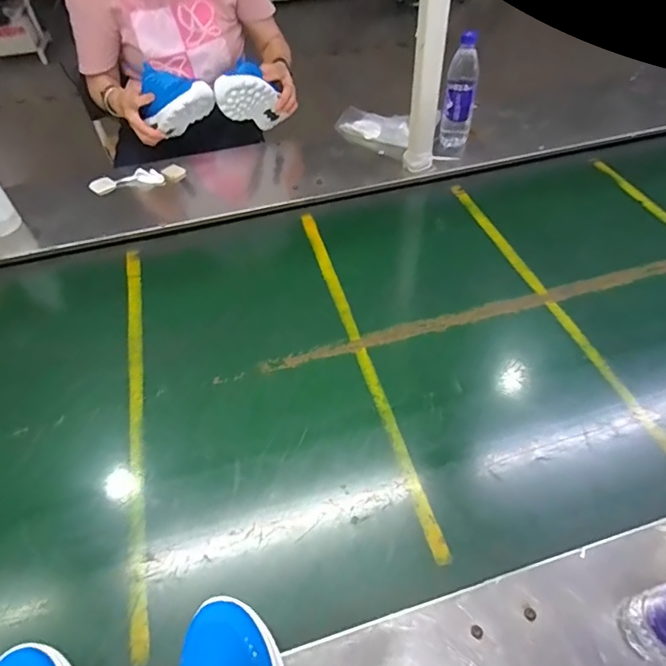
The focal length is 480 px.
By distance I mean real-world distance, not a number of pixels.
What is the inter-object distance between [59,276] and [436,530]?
2.990ft

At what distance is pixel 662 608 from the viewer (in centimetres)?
43.4

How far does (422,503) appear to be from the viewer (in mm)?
612

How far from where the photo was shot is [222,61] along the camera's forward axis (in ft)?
3.833

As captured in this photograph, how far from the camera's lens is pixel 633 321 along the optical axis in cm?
79.2

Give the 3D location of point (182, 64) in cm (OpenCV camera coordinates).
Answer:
(-35.3, -63.1, 113.1)

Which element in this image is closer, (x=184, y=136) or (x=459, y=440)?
(x=459, y=440)

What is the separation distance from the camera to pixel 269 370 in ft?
2.440

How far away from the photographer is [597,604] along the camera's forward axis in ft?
1.677

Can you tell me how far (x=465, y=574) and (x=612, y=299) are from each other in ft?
1.758

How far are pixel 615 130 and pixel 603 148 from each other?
0.063 meters

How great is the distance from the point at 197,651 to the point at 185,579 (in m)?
0.116

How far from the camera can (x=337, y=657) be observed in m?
0.490

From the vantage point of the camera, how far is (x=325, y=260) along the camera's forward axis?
888mm

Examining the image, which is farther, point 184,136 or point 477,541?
point 184,136

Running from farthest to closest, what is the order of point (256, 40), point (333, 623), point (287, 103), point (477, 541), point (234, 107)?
1. point (256, 40)
2. point (287, 103)
3. point (234, 107)
4. point (477, 541)
5. point (333, 623)

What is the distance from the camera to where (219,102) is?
3.086 feet

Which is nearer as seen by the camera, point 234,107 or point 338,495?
point 338,495

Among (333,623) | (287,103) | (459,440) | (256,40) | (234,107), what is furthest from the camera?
(256,40)

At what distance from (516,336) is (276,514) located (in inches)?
17.92

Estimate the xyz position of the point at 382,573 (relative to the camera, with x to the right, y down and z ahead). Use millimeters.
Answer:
(58, 278, 555)

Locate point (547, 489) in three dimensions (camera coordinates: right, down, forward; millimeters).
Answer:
(278, 203, 623)

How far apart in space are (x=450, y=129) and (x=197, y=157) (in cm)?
64.5
